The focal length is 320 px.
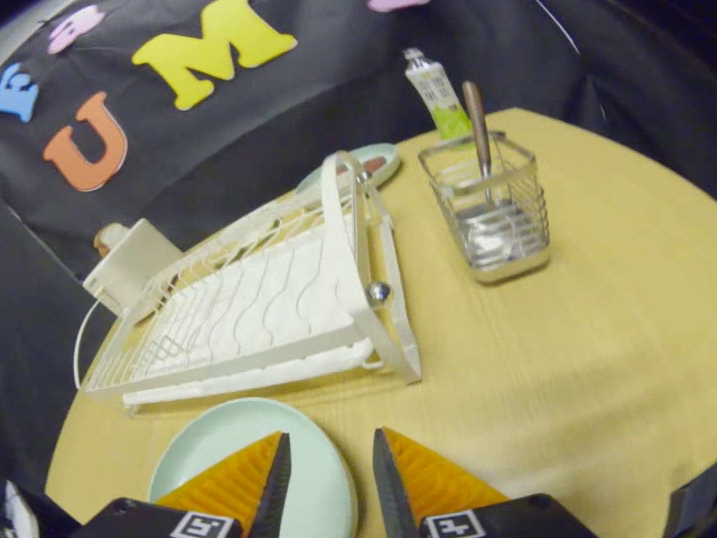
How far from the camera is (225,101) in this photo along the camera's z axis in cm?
62.9

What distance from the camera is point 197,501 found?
66mm

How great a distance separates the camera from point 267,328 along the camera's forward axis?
0.338 m

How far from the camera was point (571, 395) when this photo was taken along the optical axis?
153 millimetres

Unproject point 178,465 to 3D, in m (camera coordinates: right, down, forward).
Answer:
(-0.169, 0.207, 0.211)

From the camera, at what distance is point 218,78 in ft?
1.918

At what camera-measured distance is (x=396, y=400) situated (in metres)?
0.210

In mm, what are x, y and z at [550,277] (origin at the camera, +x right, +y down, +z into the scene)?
(159, 3, 233)

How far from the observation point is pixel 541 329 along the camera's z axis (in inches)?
7.96

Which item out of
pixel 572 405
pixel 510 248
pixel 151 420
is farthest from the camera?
pixel 151 420

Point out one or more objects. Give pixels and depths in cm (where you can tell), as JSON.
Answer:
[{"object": "pale green plate", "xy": [313, 500]}, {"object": "green-and-white tube", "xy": [437, 92], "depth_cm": 40.1}, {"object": "spoon", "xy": [478, 135], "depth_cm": 22.5}, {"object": "white dish rack", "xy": [275, 305], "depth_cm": 36.8}, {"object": "wire basket", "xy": [490, 210]}, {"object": "wooden table", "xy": [615, 360]}]

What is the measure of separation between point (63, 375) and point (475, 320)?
3.774ft

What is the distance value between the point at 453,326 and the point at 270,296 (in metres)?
0.235

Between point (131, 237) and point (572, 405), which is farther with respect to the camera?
point (131, 237)

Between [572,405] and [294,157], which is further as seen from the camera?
[294,157]

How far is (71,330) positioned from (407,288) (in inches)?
43.43

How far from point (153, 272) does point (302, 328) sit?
45.7 centimetres

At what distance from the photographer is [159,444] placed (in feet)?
0.868
